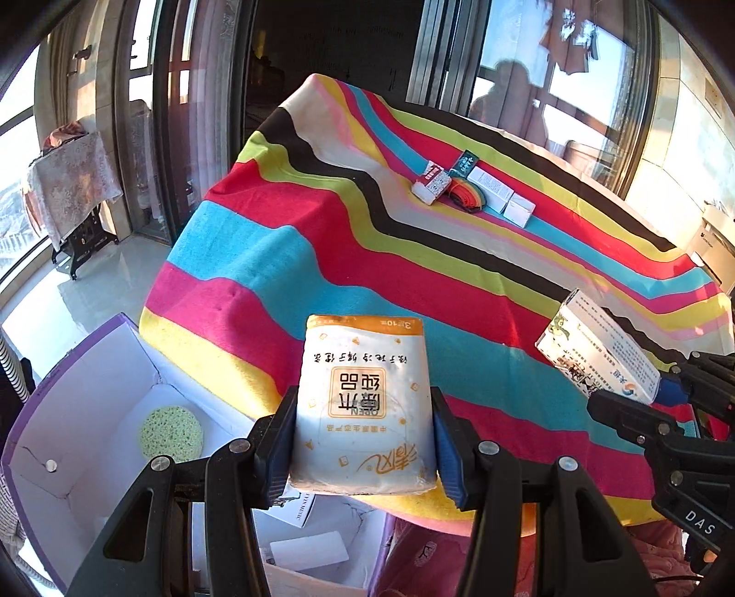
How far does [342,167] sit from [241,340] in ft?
0.827

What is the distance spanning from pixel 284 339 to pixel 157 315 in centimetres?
10.8

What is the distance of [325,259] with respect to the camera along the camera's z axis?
0.719 feet

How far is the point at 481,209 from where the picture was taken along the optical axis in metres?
0.431

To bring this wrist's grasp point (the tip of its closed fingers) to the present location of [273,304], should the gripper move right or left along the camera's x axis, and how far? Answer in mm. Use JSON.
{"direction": "left", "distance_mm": 58}

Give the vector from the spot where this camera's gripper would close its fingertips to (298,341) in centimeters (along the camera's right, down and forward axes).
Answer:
(-4.0, -1.7, 4.1)

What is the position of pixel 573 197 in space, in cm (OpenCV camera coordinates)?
(44.4, -24.5, 44.1)

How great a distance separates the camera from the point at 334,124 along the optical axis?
31.6cm

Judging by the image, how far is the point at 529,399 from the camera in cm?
16.8

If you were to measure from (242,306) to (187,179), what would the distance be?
4.350ft

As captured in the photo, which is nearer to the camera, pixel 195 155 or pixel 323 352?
pixel 323 352

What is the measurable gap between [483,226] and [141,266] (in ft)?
4.841

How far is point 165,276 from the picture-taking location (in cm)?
19.1

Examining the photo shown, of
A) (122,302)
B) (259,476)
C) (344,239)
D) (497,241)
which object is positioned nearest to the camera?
(259,476)

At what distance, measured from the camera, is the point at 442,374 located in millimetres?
175

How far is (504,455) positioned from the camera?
0.223ft

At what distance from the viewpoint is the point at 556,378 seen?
0.183 meters

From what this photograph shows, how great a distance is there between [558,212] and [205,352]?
622 millimetres

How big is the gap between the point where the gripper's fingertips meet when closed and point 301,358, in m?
0.052

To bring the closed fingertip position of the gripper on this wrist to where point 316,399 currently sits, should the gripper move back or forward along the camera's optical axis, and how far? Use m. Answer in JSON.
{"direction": "back", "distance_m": 0.030}

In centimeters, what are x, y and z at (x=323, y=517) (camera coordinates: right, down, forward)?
(-3.5, 17.4, 19.4)

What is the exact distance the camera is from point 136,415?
0.233m

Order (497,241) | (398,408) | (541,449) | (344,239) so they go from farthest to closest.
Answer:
(497,241) → (344,239) → (541,449) → (398,408)

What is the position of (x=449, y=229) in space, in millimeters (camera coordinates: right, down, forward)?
(110, -108, 348)

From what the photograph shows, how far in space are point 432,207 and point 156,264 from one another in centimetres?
133.5

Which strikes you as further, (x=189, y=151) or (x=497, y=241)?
(x=189, y=151)

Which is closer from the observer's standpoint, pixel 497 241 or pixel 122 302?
pixel 497 241
